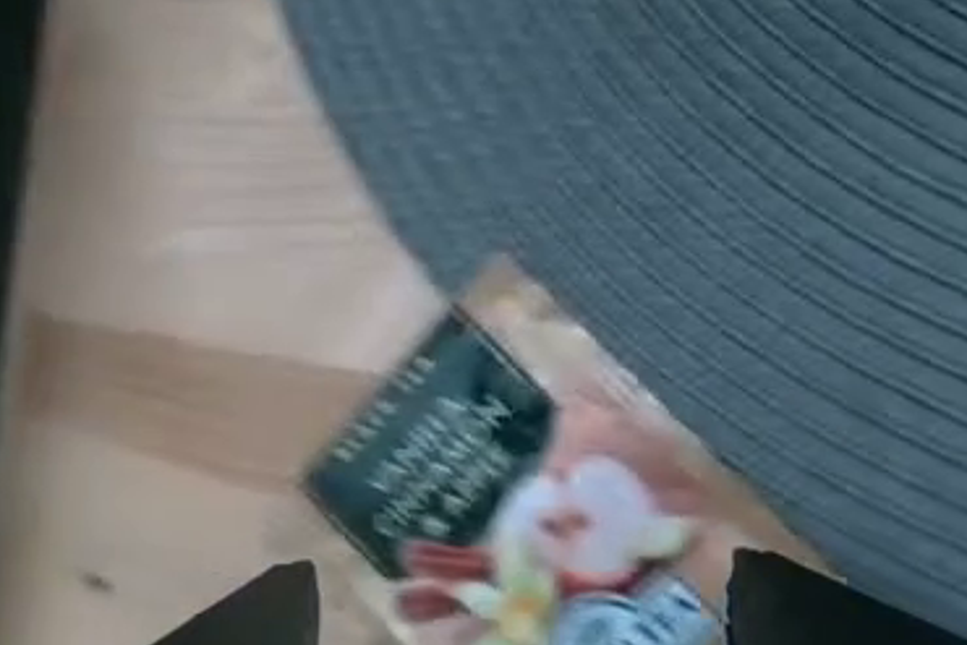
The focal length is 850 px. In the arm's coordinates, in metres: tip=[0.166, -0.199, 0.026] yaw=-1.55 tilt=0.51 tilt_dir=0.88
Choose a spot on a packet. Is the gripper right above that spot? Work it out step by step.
Packet: at (547, 520)
Where the gripper would land: (585, 534)
Offset right in the image ~ -0.007 m
Offset up in the image ~ 0.002 m
Image right, in the arm's axes = (cos(yaw), sin(yaw)) = (cos(-1.55), sin(-1.55)) = (0.021, -1.000)
Image up, in the arm's axes = (-sin(yaw), cos(yaw)) = (1.000, 0.021)
Move = offset right * image right + offset up * image up = -0.007 * (0.021, -1.000) + 0.002 * (1.000, 0.021) = (0.002, 0.007) m
New position = tip + move = (0.166, -0.199) + (0.002, 0.007) = (0.168, -0.192) m
Length of the move = sqrt(0.002**2 + 0.007**2) = 0.007 m
Lined up (within 0.02 m)? 0.007 < 0.02, so yes
